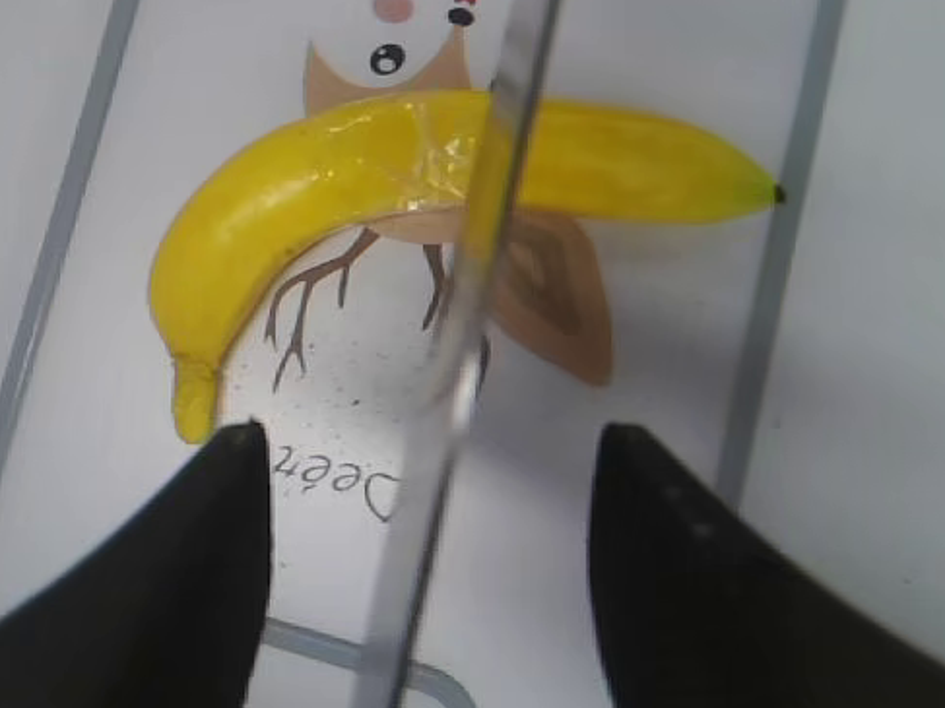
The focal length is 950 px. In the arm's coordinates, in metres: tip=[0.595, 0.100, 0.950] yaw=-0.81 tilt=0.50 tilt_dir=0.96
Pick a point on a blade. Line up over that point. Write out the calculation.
Blade: pixel (435, 443)
Going straight down, the gripper lands at: (481, 427)
Error right in the picture ≈ -0.014 m
Error up in the picture ≈ -0.005 m
Picture right, in the arm's axes = (cos(yaw), sin(yaw)) = (cos(-0.81), sin(-0.81)) = (0.689, -0.724)
Picture up, in the arm's axes = (-sin(yaw), cos(yaw)) = (0.724, 0.689)
Move = error right × picture right + error up × picture up = -0.014 × (0.689, -0.724) + (-0.005) × (0.724, 0.689) = (-0.013, 0.007) m
Target = tip + move = (0.595, 0.100) + (-0.013, 0.007) = (0.582, 0.107) m
Length of the move = √((-0.013)² + 0.007²) = 0.015 m
Already lined up (within 0.02 m)? 0.015 < 0.02, so yes
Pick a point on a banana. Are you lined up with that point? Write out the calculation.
Banana: pixel (375, 158)
Going straight down, the gripper lands at: (481, 427)
Error right in the picture ≈ -0.028 m
Error up in the picture ≈ 0.075 m
Picture right, in the arm's axes = (cos(yaw), sin(yaw)) = (cos(-0.81), sin(-0.81)) = (0.689, -0.724)
Picture up, in the arm's axes = (-sin(yaw), cos(yaw)) = (0.724, 0.689)
Move = error right × picture right + error up × picture up = -0.028 × (0.689, -0.724) + 0.075 × (0.724, 0.689) = (0.035, 0.072) m
Target = tip + move = (0.595, 0.100) + (0.035, 0.072) = (0.630, 0.172) m
Length of the move = √(0.035² + 0.072²) = 0.080 m
Lined up (within 0.02 m)? 0.080 ≥ 0.02, so no
